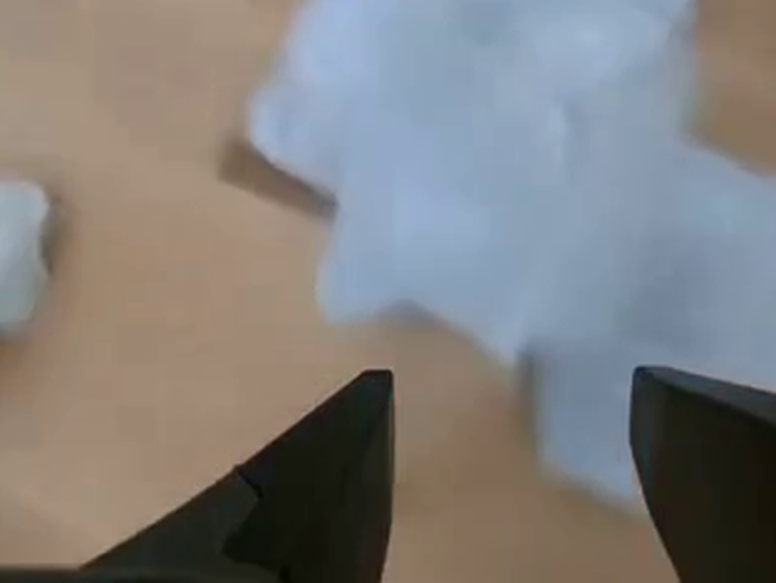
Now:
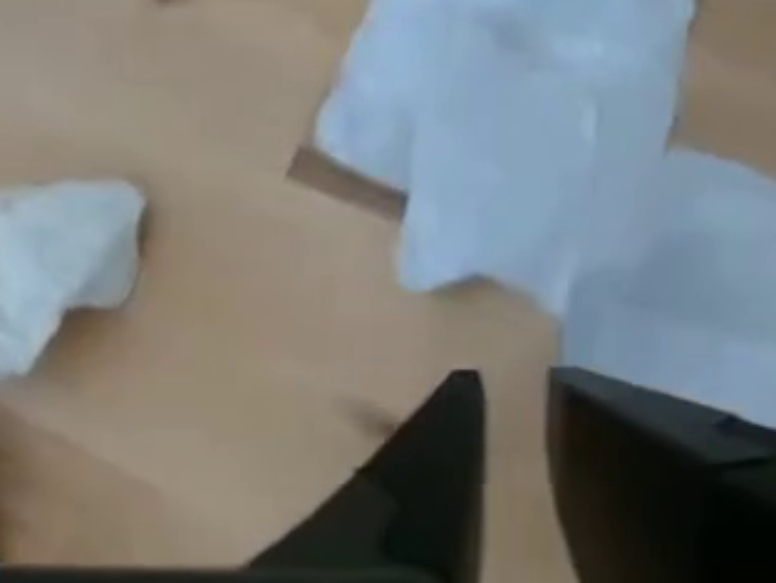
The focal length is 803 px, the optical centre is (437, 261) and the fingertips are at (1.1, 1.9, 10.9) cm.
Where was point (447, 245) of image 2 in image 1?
[377, 267]
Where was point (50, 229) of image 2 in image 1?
out of view
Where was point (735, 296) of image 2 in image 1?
[714, 318]
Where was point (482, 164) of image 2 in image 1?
[430, 171]
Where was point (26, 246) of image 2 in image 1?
out of view
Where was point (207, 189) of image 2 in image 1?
[126, 190]
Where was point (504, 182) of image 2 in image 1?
[454, 192]
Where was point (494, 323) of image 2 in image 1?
[432, 354]
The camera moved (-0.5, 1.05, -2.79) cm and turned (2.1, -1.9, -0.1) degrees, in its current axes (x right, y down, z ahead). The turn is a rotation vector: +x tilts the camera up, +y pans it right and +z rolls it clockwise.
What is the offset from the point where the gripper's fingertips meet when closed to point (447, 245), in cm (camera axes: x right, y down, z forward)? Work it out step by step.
In image 1: (377, 267)
Lens distortion: small
Without the rotation = (377, 267) rotated by (-2.1, 1.9, 0.1) degrees = (404, 296)
Shift in y = 296 − 245 = 51 px
Pixels from centre = 296 − 261 = 35 px
Depth = (focal length × move down − pixels from centre × move ahead) ÷ shift = (803 × 1.05 − 35 × (-2.79)) ÷ 51 = (843.15 − (-97.65)) ÷ 51 = 940.8 ÷ 51 = 18.4 cm
Right of the camera = (x − centre x) × depth ÷ focal length = (447 − 437) × 18.4 ÷ 803 = 0.2 cm
Down from the camera = (y − centre y) × depth ÷ focal length = (245 − 261) × 18.4 ÷ 803 = -0.4 cm
From the fingertips = (right, down, depth) − fingertips = (0.2, -0.4, 18.4) − (1.1, 1.9, 10.9) = (-0.9, -2.3, 7.5) cm
Between the fingers? no
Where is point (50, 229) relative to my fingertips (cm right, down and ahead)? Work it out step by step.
In image 1: out of view, so can't triangulate
Depth by eye ≈ 21.6 cm
Right of the camera = (x − centre x) × depth ÷ focal length = (50 − 437) × 21.6 ÷ 803 = -10.4 cm
Down from the camera = (y − centre y) × depth ÷ focal length = (229 − 261) × 21.6 ÷ 803 = -0.9 cm
From the fingertips = (right, down, depth) − fingertips = (-10.4, -0.9, 21.6) − (1.1, 1.9, 10.9) = (-11.5, -2.8, 10.7) cm
Between the fingers? no
